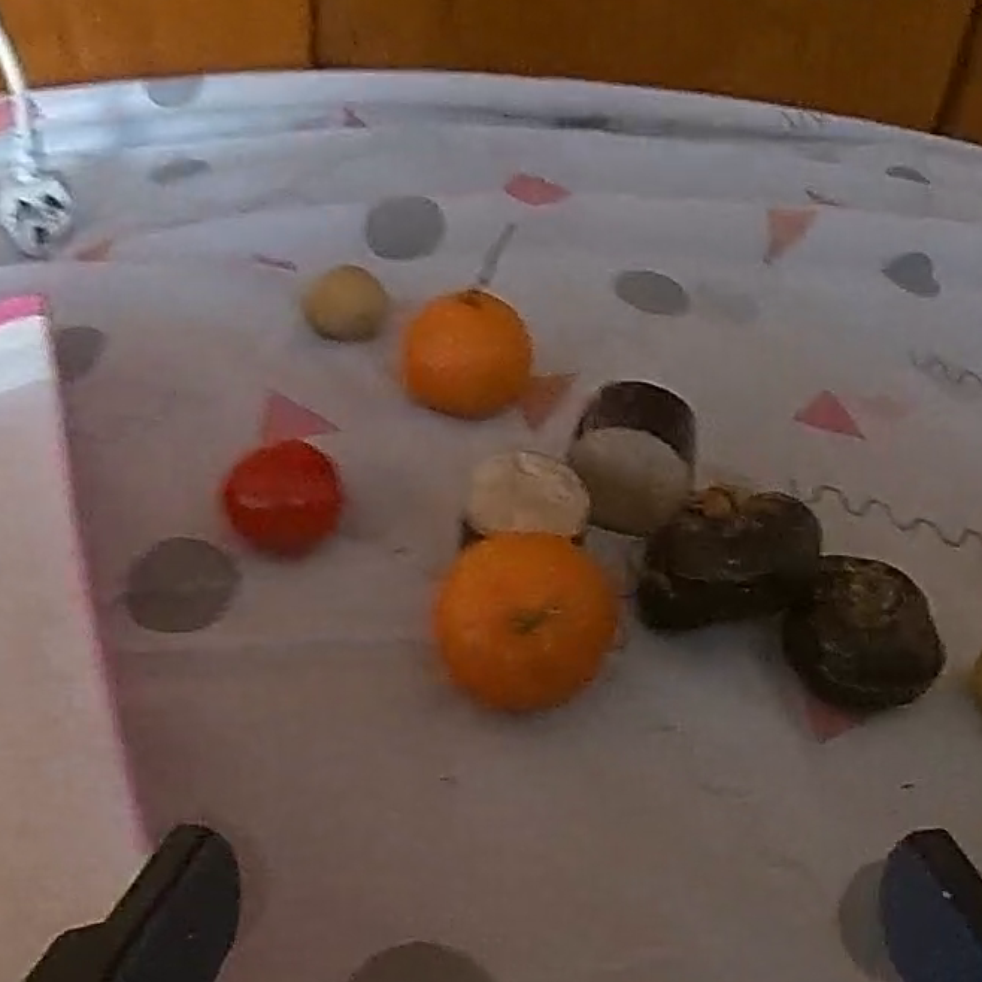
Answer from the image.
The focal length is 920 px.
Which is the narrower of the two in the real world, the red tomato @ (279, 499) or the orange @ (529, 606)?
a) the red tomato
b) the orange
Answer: a) the red tomato
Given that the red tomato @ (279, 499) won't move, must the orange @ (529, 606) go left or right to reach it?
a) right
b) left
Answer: b) left
